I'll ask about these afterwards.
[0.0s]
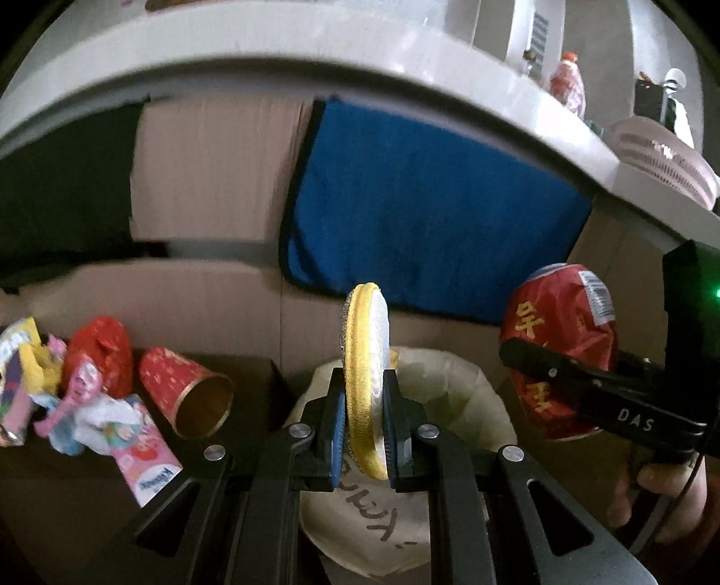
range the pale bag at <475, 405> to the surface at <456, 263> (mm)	162
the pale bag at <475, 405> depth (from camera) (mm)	278
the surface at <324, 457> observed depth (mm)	64
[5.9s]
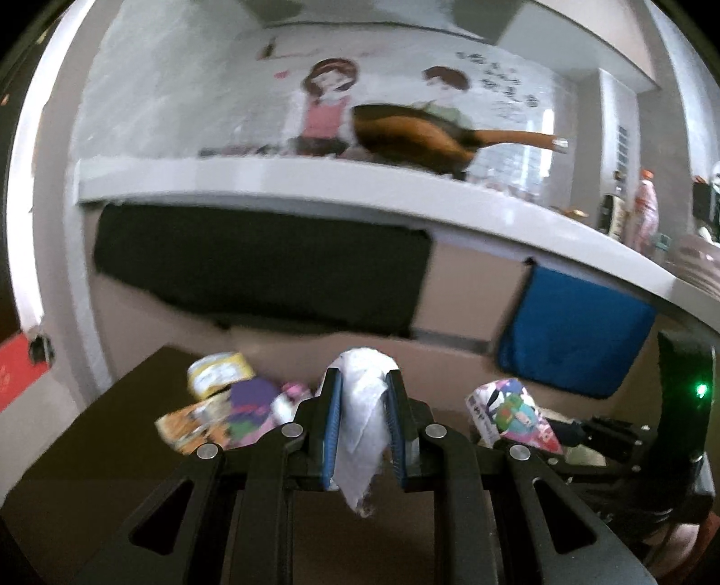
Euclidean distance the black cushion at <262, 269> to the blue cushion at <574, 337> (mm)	507
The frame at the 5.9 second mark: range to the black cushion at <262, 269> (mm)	369
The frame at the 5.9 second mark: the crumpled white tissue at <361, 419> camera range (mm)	95
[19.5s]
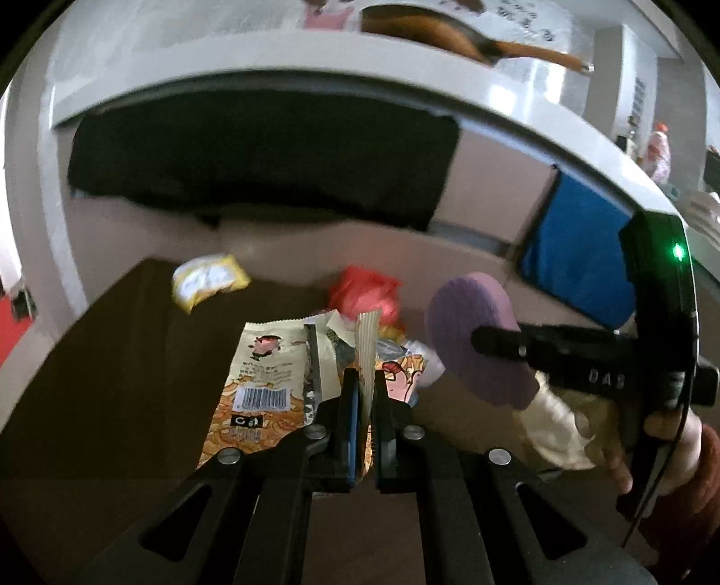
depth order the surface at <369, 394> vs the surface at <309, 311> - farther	surface at <309, 311>
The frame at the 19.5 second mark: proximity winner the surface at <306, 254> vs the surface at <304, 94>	surface at <304, 94>
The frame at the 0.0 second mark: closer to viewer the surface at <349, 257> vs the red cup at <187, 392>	red cup at <187, 392>
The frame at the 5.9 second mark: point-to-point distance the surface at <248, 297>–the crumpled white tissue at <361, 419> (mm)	332
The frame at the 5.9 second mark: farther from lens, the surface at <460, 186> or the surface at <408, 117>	surface at <408, 117>
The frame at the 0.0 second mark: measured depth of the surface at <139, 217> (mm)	190
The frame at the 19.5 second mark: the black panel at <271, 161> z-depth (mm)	291
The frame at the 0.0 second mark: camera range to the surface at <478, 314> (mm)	336
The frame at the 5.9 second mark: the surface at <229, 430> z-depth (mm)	275
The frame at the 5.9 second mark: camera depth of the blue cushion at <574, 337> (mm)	362
